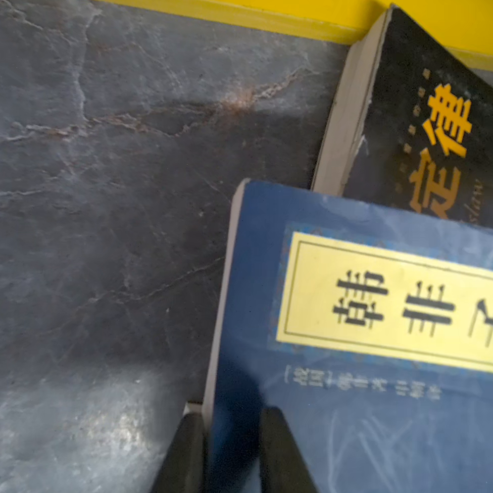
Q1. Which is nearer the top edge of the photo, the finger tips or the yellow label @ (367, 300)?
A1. the yellow label @ (367, 300)

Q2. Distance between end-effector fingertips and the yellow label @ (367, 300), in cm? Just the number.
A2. 5.4

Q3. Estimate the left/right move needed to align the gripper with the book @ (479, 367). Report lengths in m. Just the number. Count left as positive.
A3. -0.079

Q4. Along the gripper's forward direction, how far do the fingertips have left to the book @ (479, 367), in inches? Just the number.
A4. 0.6

